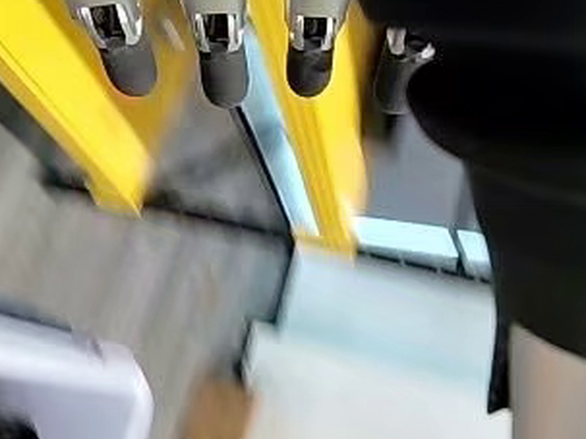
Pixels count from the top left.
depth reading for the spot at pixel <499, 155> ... 6.0 centimeters.
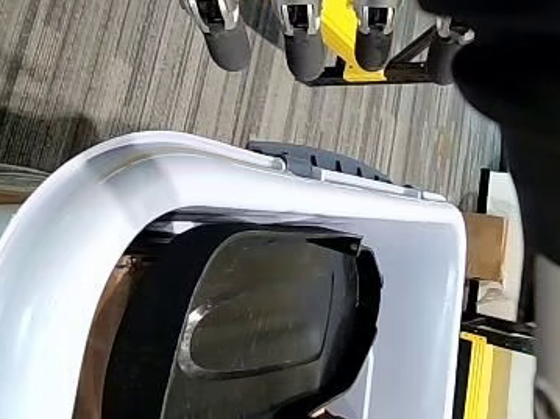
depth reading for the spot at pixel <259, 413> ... 30.7 centimeters.
